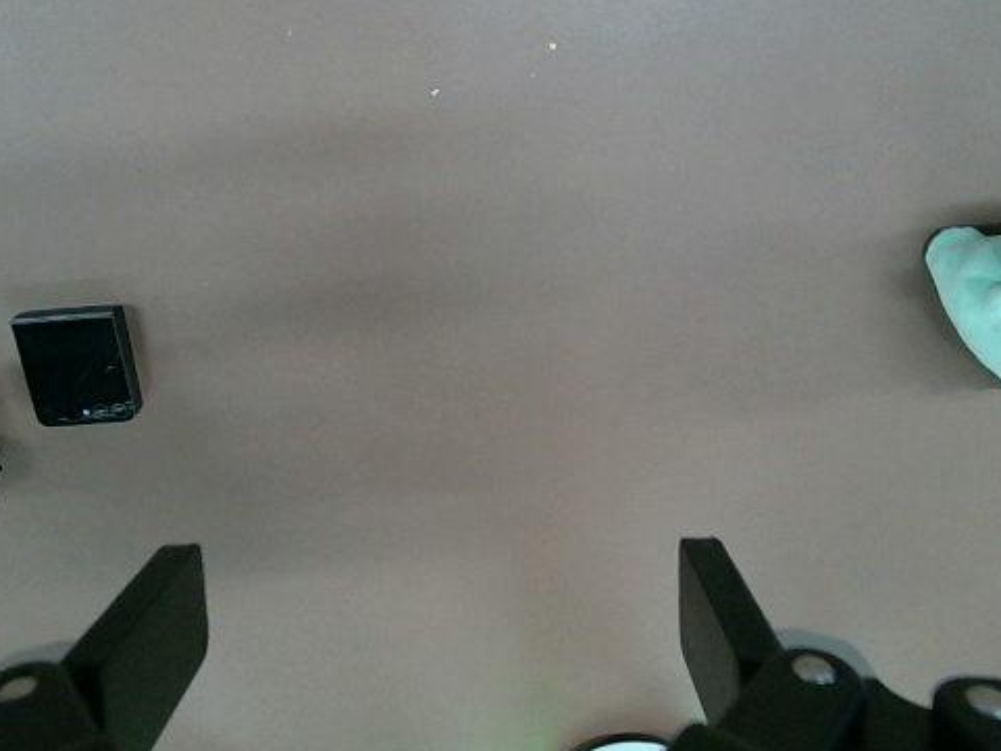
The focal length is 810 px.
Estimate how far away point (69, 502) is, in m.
0.596
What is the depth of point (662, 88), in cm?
51.8
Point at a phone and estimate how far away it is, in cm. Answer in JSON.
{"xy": [78, 358], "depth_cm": 54.8}
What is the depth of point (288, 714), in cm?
65.2
